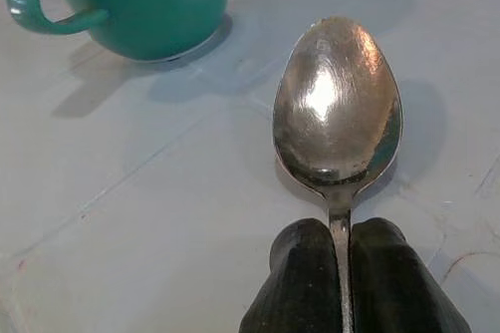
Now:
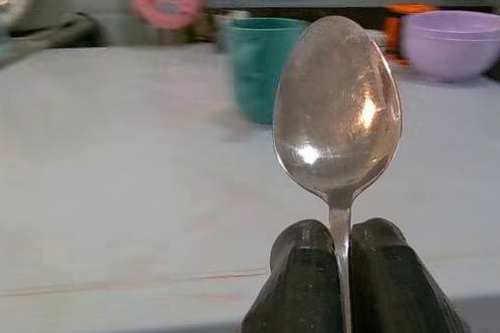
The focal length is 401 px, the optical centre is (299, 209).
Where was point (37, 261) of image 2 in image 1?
out of view
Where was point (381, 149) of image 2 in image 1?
moved
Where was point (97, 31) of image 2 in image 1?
out of view
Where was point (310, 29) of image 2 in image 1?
moved
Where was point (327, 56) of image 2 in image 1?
moved
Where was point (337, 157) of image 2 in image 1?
moved
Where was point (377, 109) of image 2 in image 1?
moved
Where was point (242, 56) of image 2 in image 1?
out of view
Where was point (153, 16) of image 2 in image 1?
out of view
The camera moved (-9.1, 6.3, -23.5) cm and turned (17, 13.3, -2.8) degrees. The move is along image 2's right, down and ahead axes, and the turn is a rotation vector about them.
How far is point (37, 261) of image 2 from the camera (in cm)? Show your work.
In image 1: out of view, so can't triangulate
Estimated depth ≈ 22.8 cm
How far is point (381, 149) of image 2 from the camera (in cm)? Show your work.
In image 1: it moved, so can't triangulate
Estimated depth ≈ 11.7 cm
